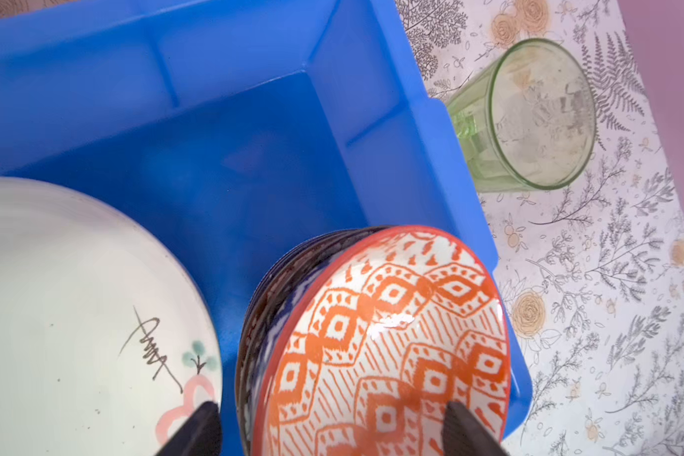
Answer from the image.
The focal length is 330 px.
Which side border of the image, left or right, has less space between it and the bin @ (x=232, y=19)?
[A] left
[B] right
Answer: A
Is it true that the part of the bin @ (x=232, y=19) is anywhere but the right half of the image?
[A] no
[B] yes
Answer: B
